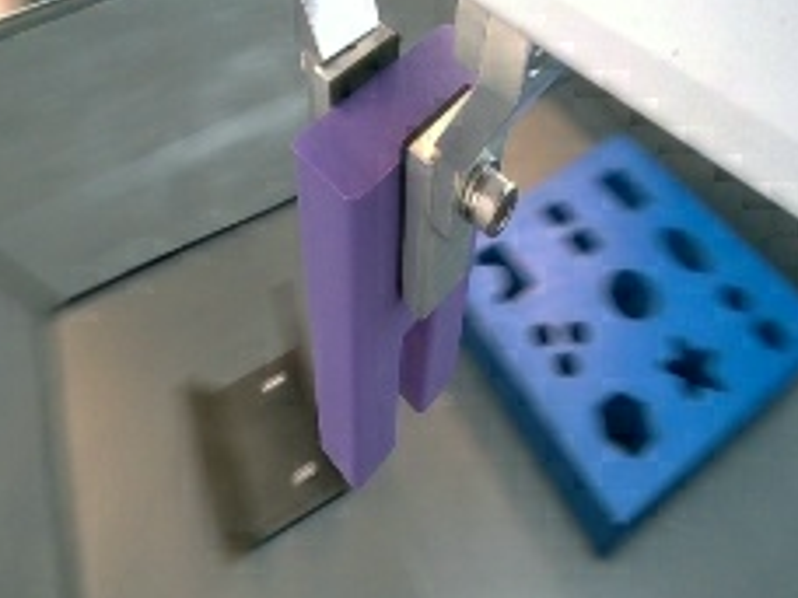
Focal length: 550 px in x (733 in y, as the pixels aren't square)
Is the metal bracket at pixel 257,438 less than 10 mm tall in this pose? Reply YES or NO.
NO.
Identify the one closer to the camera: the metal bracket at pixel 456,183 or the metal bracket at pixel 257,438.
metal bracket at pixel 456,183
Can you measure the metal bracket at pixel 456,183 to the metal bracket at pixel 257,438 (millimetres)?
384
